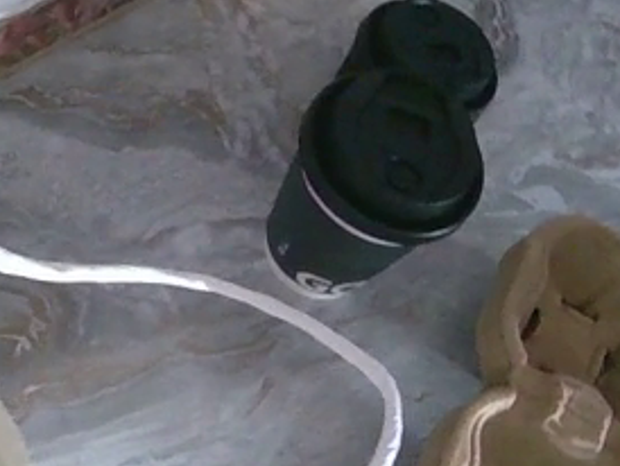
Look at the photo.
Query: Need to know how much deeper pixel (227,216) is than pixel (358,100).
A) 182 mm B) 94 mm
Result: B)
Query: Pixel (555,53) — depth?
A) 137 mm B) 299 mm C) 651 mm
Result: C)
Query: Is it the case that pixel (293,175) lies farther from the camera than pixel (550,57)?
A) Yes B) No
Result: B)
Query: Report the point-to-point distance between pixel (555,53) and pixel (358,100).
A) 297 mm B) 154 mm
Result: A)
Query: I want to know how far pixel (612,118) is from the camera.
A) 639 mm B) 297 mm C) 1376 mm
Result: A)
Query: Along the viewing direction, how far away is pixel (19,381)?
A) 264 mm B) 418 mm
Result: B)
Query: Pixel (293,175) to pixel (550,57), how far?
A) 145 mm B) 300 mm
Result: B)
